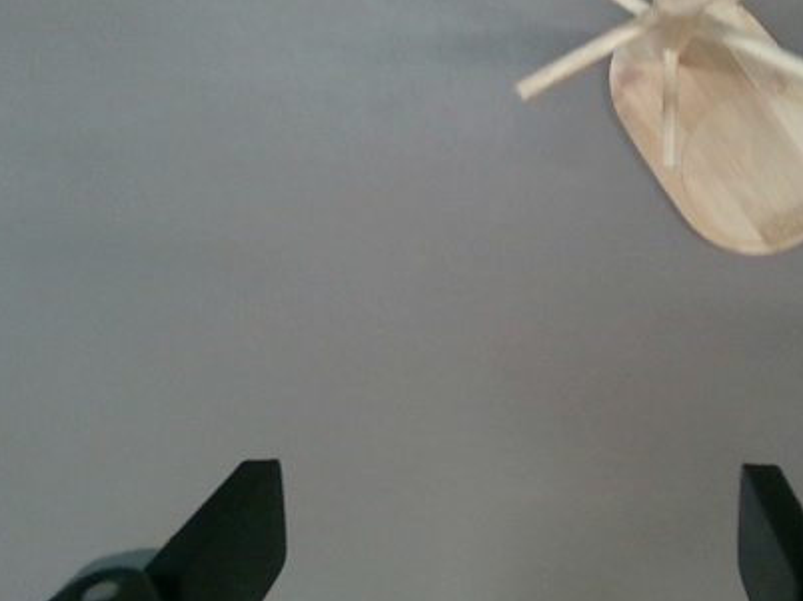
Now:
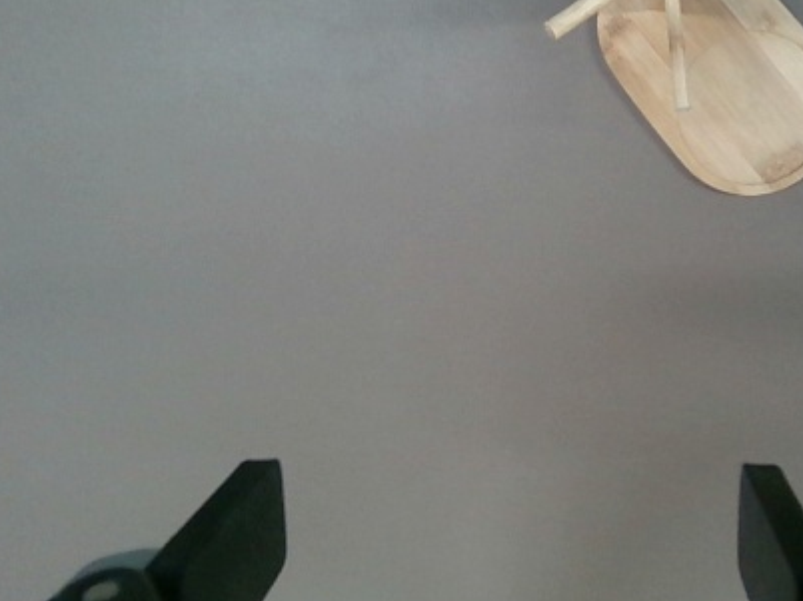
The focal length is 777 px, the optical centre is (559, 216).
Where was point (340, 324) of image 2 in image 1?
[341, 338]
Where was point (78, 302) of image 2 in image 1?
[105, 292]
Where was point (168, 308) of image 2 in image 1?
[185, 306]
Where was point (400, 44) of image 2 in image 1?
[420, 77]
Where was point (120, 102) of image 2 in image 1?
[160, 110]
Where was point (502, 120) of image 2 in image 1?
[511, 158]
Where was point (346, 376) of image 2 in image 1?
[343, 389]
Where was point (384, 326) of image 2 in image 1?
[382, 345]
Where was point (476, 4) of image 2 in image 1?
[495, 44]
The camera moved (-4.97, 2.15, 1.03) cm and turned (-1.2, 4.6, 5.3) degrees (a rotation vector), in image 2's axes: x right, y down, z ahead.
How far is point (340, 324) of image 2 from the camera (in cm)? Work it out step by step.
Match in image 1: (341, 338)
Lens distortion: small
Without the rotation = (341, 338) rotated by (1.2, -4.6, -5.3) degrees = (285, 347)
Parallax in x = 285 - 340 = -55 px
Pixels from centre = 285 - 559 = -274 px
Depth = (focal length × move right - pixels from centre × move ahead) / parallax = (777 × (-4.97) - (-274) × 1.03) / (-55) = (-3861.69 - (-282.22)) / (-55) = -3579.47 / (-55) = 65.1 cm
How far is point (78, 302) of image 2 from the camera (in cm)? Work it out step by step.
Match in image 1: (105, 292)
Lens distortion: small
Without the rotation = (105, 292) rotated by (1.2, -4.6, -5.3) degrees = (27, 326)
Parallax in x = 27 - 78 = -51 px
Pixels from centre = 27 - 559 = -532 px
Depth = (focal length × move right - pixels from centre × move ahead) / parallax = (777 × (-4.97) - (-532) × 1.03) / (-51) = (-3861.69 - (-547.96)) / (-51) = -3313.73 / (-51) = 65.0 cm
